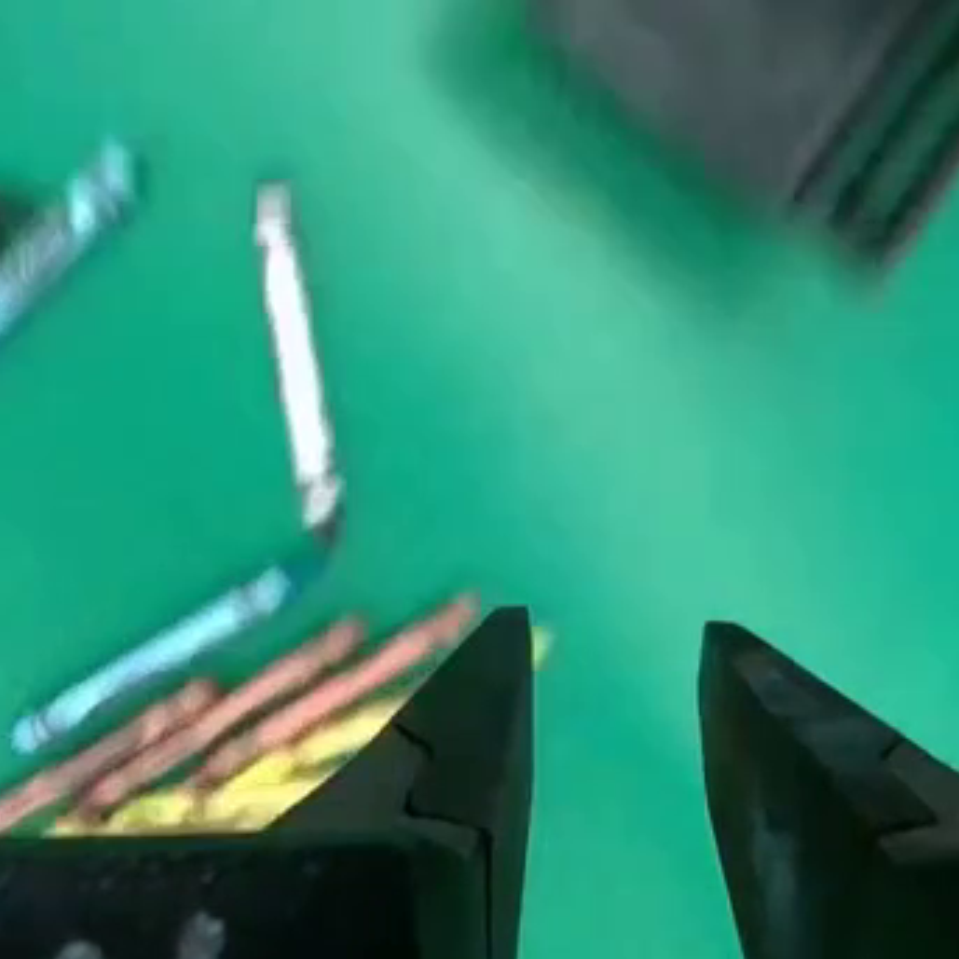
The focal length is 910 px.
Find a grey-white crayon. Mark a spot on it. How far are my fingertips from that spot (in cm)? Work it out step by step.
Where the fingertips would meet: pixel (622, 661), depth ≈ 10.9 cm
Grey-white crayon: pixel (294, 348), depth ≈ 24.9 cm
Ahead = object depth - fingertip depth = 24.9 - 10.9 = 14.0 cm
Right of the fingertips ≈ -7.6 cm
Down from the fingertips ≈ -6.2 cm
Total distance = √(ahead² + right² + down²) = √(14.0² + (-7.6)² + (-6.2)²) = 17.1 cm
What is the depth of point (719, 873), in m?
0.304
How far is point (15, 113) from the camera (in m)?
0.229
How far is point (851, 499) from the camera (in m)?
0.290
